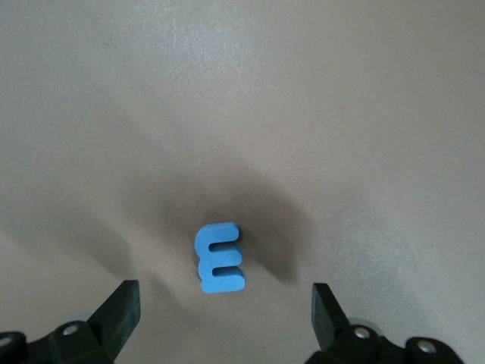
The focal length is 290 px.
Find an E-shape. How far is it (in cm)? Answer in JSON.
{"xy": [220, 274], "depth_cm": 16.0}
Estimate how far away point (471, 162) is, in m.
0.156
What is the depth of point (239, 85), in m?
0.150
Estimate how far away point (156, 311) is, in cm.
17.0
